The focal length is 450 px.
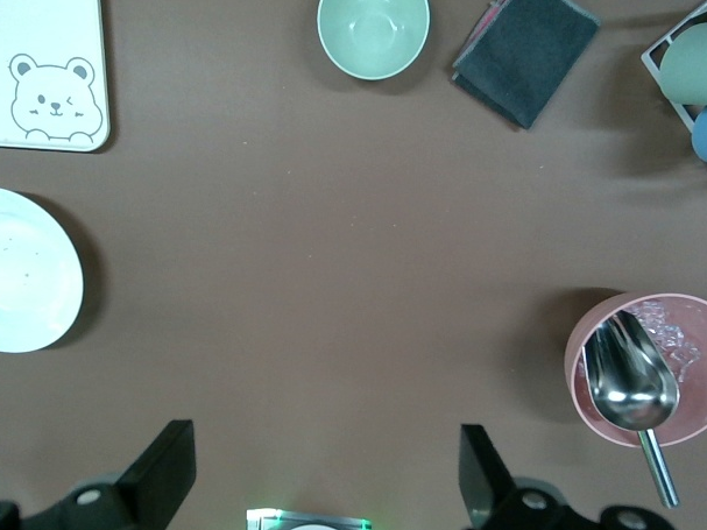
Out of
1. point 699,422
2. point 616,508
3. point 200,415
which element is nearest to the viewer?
point 616,508

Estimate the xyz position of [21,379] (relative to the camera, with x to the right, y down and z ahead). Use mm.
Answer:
(-491, 169, 666)

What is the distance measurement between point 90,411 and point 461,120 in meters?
0.672

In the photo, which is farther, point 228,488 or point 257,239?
point 228,488

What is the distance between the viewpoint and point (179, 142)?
1.891 ft

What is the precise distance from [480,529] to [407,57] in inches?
20.08

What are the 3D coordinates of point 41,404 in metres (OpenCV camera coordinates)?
(-0.468, 0.210, 0.674)

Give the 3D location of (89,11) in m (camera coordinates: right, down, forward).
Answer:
(-0.316, -0.303, 0.542)

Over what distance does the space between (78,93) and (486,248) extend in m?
0.552

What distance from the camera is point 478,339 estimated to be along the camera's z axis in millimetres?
618

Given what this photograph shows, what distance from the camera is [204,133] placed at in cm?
57.2

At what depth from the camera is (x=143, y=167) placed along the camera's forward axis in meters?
0.586

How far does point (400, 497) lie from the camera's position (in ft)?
2.239

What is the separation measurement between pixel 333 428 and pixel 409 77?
1.610 ft

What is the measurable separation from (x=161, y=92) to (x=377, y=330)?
413mm

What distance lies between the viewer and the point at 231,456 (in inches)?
26.76

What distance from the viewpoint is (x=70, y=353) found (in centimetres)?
65.3

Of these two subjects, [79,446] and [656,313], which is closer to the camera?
[656,313]

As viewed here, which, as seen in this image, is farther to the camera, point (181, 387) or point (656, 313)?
point (181, 387)

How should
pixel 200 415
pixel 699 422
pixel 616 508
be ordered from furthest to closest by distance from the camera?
pixel 200 415
pixel 699 422
pixel 616 508

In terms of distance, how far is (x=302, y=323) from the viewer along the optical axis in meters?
0.625

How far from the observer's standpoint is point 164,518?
127mm

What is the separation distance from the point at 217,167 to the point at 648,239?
0.565m
